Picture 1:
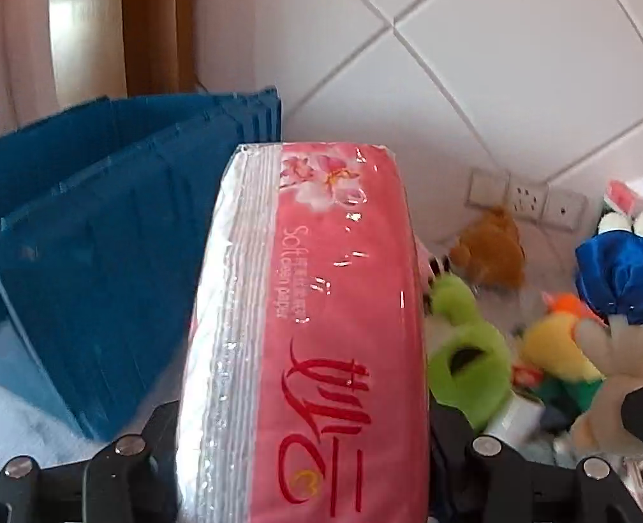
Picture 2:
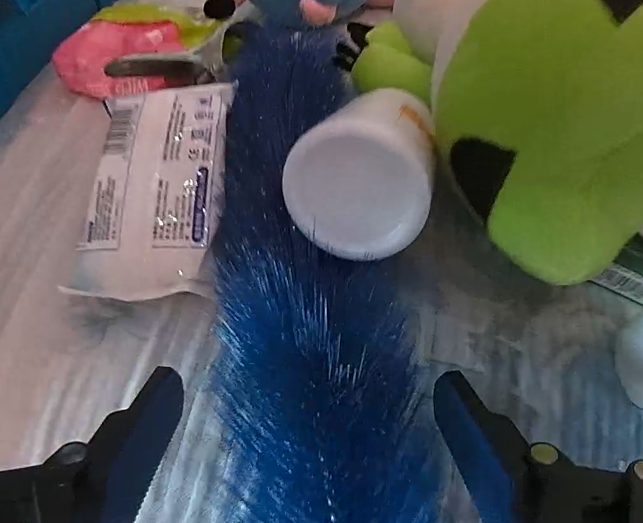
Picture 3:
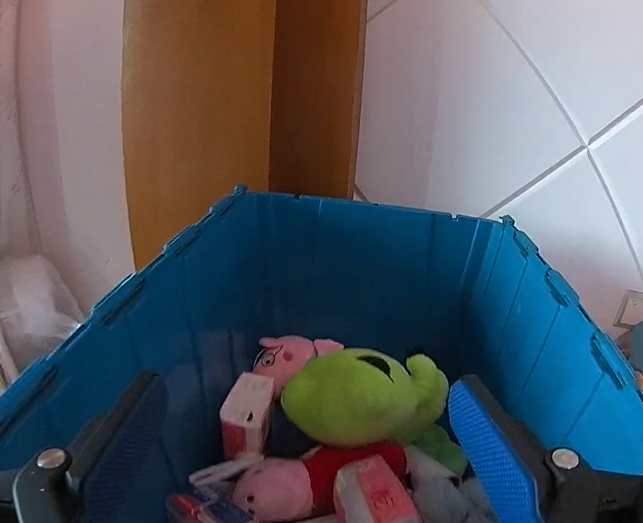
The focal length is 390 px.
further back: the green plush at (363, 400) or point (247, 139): point (247, 139)
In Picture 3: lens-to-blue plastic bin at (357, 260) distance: 58.2 centimetres
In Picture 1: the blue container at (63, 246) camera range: 23.6 centimetres
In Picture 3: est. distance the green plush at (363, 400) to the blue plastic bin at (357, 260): 27.1 centimetres
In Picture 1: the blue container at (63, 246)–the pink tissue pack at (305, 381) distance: 24.6 centimetres
